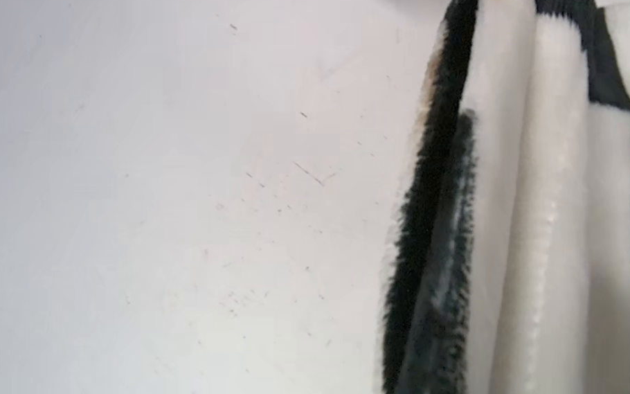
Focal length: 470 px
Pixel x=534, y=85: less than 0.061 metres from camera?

No

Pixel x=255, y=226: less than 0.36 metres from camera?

Yes

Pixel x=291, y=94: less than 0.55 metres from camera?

Yes

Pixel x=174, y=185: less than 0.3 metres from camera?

Yes

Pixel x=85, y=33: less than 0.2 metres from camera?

No

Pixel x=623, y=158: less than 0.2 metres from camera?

Yes

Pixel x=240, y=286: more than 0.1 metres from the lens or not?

Yes

